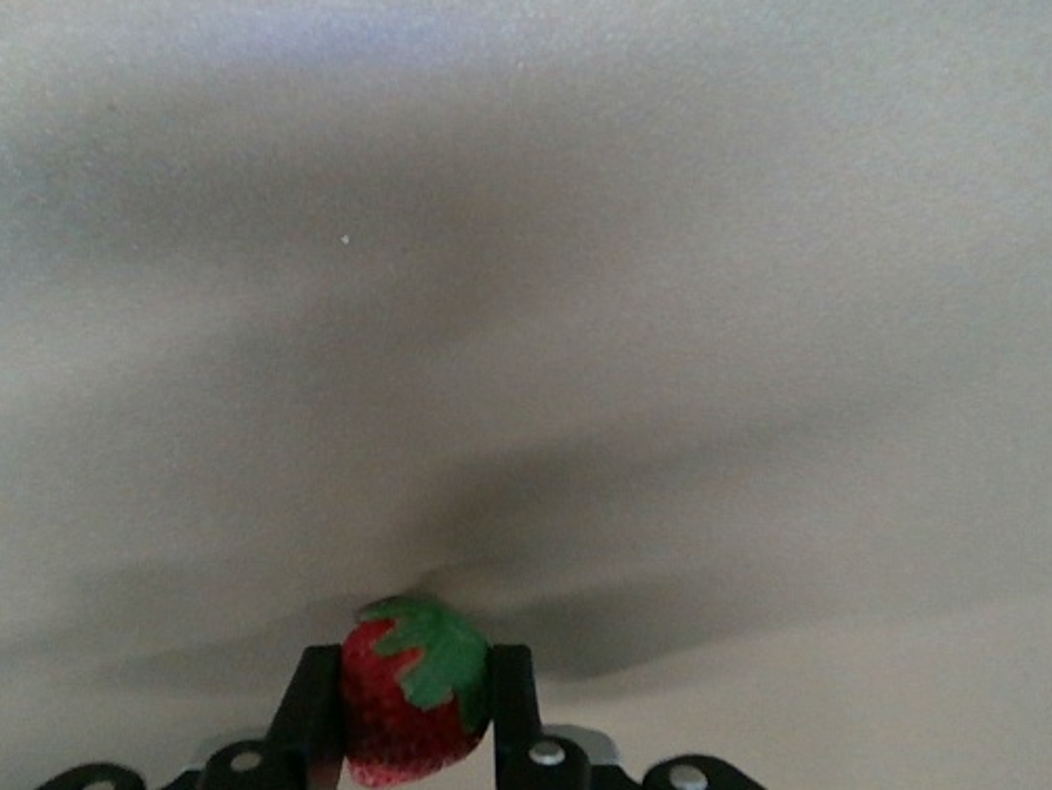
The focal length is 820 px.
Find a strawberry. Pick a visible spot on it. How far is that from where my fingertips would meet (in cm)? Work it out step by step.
Where the fingertips would meet: pixel (417, 685), depth ~ 16.4 cm
Strawberry: pixel (412, 660), depth ~ 14.5 cm
Forward = object depth - fingertip depth = 14.5 - 16.4 = -1.9 cm
Right of the fingertips ~ 0.0 cm
Down from the fingertips ~ -1.1 cm
Straight-line distance = sqrt(forward**2 + right**2 + down**2) = sqrt((-1.9)**2 + 0.0**2 + (-1.1)**2) = 2.2 cm
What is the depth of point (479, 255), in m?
0.133
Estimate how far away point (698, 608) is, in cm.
16.4
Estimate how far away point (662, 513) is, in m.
0.155
